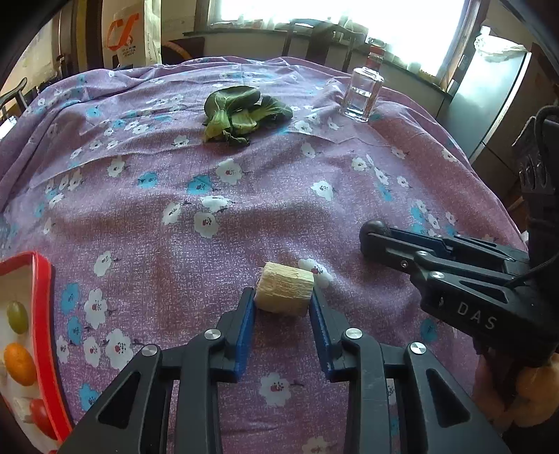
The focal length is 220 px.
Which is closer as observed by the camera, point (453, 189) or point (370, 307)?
point (370, 307)

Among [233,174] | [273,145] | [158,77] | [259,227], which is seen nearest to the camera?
[259,227]

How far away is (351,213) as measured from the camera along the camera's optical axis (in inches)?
7.11

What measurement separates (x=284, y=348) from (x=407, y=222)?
16.7 centimetres

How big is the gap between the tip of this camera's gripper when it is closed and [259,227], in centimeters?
5.1

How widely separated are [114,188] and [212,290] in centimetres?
14.7

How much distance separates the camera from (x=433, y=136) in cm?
29.2

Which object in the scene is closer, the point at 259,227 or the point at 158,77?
the point at 259,227

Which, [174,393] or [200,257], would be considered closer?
[174,393]

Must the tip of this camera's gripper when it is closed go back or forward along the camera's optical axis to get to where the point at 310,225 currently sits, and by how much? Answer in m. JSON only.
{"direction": "forward", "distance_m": 0.033}

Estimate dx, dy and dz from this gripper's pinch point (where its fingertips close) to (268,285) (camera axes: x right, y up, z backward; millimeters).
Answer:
(-8, 11, 20)

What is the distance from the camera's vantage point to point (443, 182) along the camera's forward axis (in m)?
0.230

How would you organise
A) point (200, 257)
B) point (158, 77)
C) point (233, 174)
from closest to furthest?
point (200, 257) → point (233, 174) → point (158, 77)

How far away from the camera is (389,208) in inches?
7.72

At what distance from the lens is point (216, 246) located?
5.54 inches

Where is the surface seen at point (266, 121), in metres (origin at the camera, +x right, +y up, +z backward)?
(-0.020, 0.138, -0.225)

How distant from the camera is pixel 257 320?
121mm

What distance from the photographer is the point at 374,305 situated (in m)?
0.136

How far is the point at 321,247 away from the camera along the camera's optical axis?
15.7cm

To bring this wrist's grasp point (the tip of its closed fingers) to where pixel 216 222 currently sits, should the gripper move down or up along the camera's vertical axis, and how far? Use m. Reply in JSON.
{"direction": "up", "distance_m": 0.047}

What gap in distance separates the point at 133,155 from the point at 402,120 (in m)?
0.376

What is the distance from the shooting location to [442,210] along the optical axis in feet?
0.732

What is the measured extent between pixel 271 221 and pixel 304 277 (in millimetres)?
57

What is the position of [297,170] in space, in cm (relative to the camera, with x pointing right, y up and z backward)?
(1.4, 6.7, -20.1)

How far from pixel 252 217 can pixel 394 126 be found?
28.4cm

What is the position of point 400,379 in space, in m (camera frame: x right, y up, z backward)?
(0.045, -0.054, -0.061)

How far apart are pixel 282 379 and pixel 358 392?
0.069m
